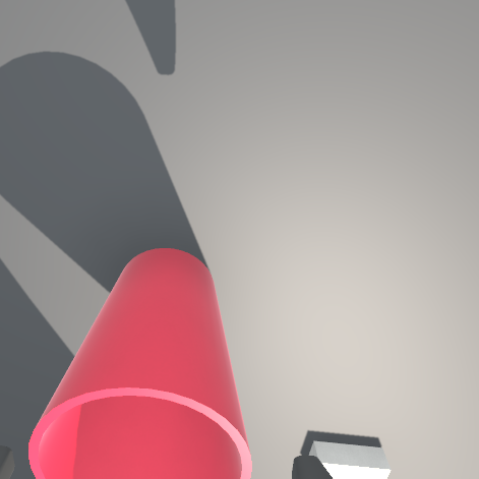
Operator: Relative to my fingertips, how far to the side is the block?
Robot: The left-right offset of the block with respect to the end effector is 10.3 centimetres to the right.
Operator: In the wrist cam view, is the point at <51, 117> up or down from where the gripper points, and by how much?
Robot: In the wrist view, the vertical jog that puts the tool tip in line with the point at <51, 117> is 7.5 centimetres up.
Operator: Work out how far the gripper fingertips are from the cup.
Robot: The cup sits 2.8 centimetres from the gripper's fingertips.
Operator: Does the point at <51, 117> sit on the left-hand side of the gripper in this picture? Return a boolean.
Robot: true
Operator: Is the point at <51, 117> beyond where the jaws end up after a 23 centimetres advance along their pointing direction? Return a boolean.
Robot: false
Operator: find the forward offset of the block from the fingertips along the tool axis
Robot: Projected onto the approach axis, the distance from the fingertips to the block comes to 10.9 centimetres.
